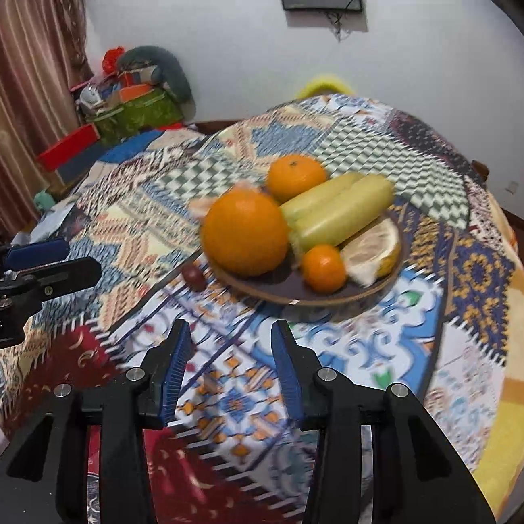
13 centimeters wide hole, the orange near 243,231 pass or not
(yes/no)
yes
